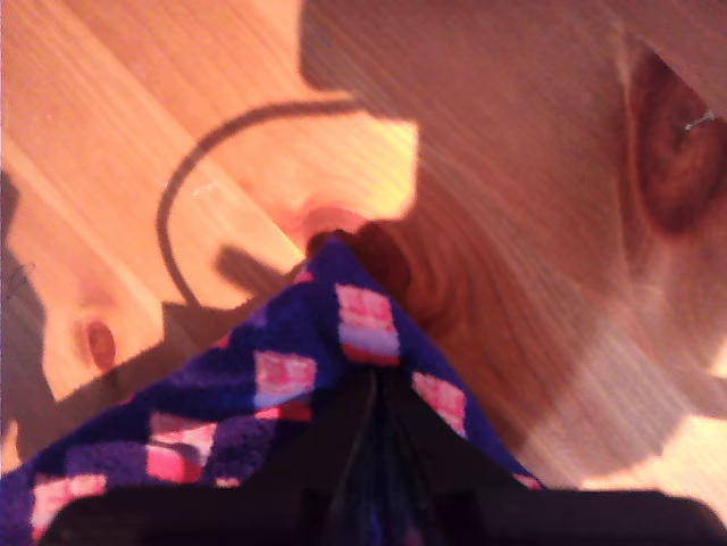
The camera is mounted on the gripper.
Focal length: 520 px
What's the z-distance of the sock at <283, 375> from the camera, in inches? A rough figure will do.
5 in
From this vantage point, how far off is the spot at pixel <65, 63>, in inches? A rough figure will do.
6 in
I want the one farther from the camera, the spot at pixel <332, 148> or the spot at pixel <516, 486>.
the spot at pixel <332, 148>
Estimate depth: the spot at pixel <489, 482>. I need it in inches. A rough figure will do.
3 in
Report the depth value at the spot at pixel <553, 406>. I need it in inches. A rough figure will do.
5 in
